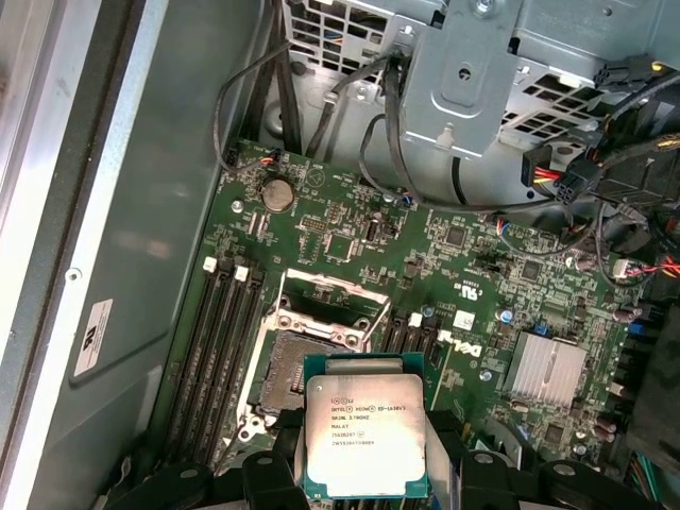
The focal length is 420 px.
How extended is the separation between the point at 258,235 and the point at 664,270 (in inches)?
10.85

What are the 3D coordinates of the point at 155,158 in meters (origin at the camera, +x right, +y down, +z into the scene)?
(-0.078, -0.043, 0.176)

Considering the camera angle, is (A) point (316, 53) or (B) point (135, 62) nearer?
(B) point (135, 62)

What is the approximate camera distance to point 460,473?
0.328ft

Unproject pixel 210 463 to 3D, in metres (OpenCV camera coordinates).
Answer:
(-0.088, 0.138, 0.283)

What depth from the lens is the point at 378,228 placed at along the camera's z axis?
0.283 meters

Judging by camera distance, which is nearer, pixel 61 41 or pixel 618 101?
pixel 618 101

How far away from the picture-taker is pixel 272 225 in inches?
11.00

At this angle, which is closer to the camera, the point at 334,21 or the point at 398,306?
the point at 334,21

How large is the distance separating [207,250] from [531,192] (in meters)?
0.231

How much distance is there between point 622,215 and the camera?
0.277 meters

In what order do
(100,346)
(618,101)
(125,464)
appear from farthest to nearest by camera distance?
(125,464), (618,101), (100,346)

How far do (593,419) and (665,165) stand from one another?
0.182 m

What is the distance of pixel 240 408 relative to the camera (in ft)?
0.921

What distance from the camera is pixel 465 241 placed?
28.7 centimetres

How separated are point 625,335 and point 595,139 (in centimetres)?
15.9

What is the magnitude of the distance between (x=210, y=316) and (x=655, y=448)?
290mm

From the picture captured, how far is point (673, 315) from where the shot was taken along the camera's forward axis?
0.887 ft

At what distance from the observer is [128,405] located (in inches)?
9.64

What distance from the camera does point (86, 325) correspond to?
0.519ft

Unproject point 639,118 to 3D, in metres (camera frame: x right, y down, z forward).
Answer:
(0.151, -0.072, 0.210)

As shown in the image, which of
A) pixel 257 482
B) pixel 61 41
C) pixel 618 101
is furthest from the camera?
pixel 61 41

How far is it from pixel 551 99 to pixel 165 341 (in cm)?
27.4
